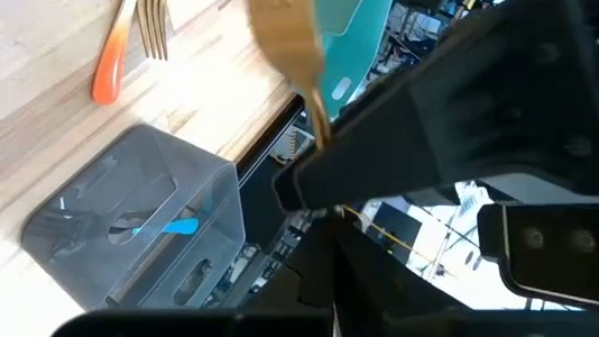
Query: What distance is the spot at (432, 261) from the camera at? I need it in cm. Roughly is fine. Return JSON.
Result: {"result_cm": 327}
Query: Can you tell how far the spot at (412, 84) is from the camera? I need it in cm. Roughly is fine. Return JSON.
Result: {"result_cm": 10}
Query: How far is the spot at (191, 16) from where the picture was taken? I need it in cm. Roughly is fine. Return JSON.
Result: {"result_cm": 28}
